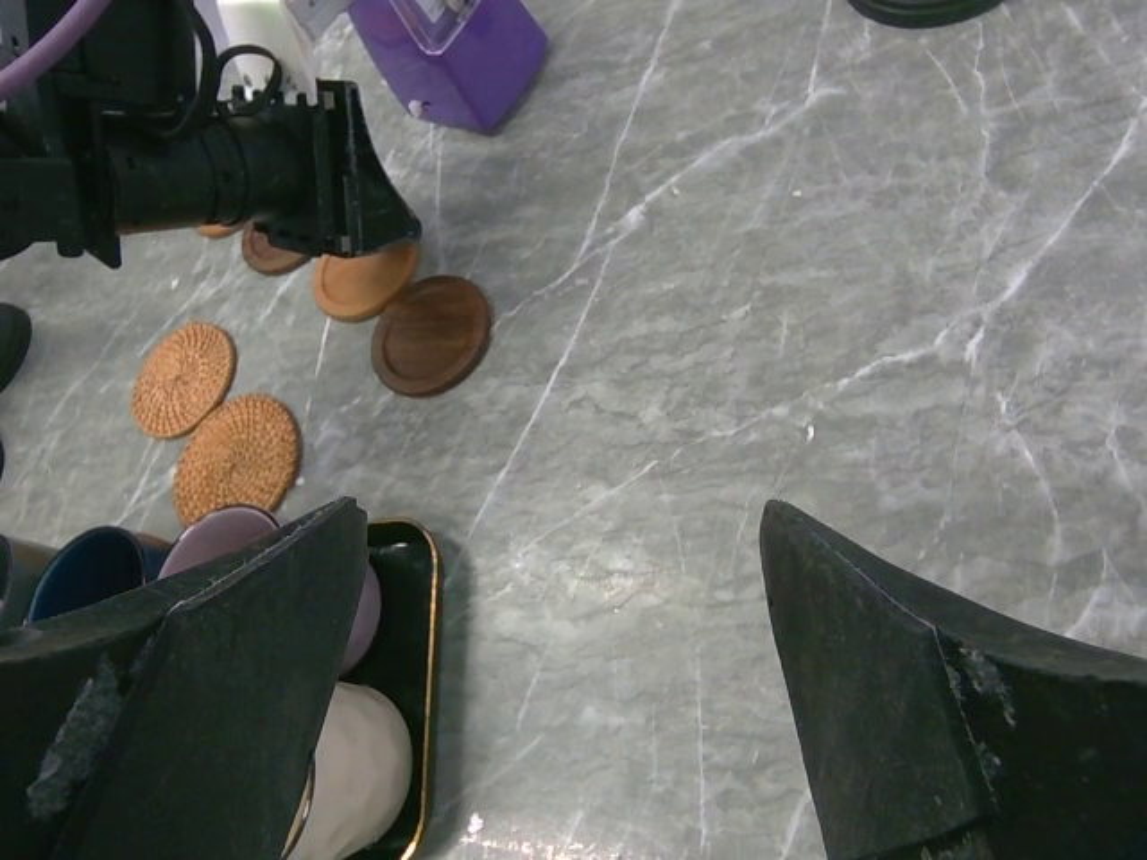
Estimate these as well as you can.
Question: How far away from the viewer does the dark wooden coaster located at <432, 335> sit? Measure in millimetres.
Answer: Maybe 471mm.

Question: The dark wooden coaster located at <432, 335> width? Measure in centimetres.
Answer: Just about 9.0cm.

